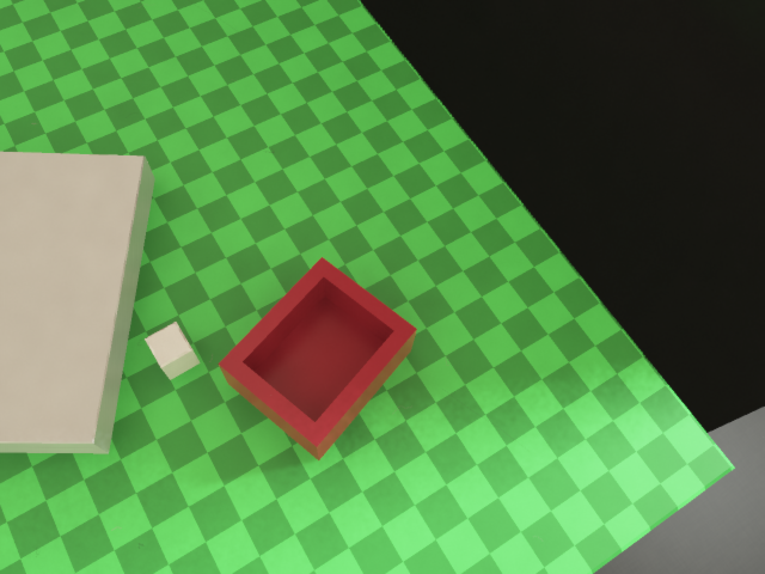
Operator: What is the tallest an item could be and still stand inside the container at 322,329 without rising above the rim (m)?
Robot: 0.027 meters
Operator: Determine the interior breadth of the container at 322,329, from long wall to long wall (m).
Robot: 0.050 meters
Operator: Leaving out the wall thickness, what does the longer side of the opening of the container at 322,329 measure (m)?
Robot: 0.064 meters
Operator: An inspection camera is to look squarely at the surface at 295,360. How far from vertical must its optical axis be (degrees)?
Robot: 0°
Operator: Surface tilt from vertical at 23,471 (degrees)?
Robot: 90°
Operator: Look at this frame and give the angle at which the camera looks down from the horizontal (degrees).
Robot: 65°
